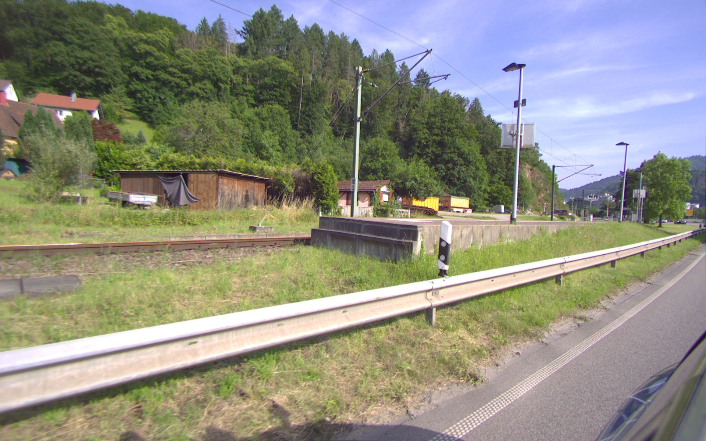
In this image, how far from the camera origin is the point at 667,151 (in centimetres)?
5911

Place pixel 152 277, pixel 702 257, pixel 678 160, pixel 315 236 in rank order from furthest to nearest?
pixel 678 160 → pixel 702 257 → pixel 315 236 → pixel 152 277

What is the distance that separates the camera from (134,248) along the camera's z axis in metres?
6.94

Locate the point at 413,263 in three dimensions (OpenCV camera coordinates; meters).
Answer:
(1.16, 0.80, 6.46)

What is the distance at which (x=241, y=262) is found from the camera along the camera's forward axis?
657 centimetres

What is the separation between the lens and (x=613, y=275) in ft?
25.9

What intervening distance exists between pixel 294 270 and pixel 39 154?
52.7 feet

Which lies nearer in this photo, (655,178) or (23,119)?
(23,119)

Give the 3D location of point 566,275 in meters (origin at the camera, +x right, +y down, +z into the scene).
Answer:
(4.53, 1.17, 7.57)

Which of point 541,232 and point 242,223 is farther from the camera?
point 242,223

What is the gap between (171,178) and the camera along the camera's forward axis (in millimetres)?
22282

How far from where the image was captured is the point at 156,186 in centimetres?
2294

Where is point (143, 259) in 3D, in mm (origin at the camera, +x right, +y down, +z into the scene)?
(-3381, 683, 6043)

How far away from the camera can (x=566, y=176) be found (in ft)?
149

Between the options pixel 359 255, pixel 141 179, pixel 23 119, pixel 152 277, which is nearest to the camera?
pixel 152 277

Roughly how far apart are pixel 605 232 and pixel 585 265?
8073mm

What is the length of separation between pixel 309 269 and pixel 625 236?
46.1 ft

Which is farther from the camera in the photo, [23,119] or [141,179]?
[23,119]

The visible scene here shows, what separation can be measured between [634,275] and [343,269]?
724cm

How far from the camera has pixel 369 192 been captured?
2986 cm

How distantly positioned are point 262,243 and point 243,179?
15.1 meters

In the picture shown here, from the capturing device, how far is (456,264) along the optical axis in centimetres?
592

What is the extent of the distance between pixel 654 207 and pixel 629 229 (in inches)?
2128
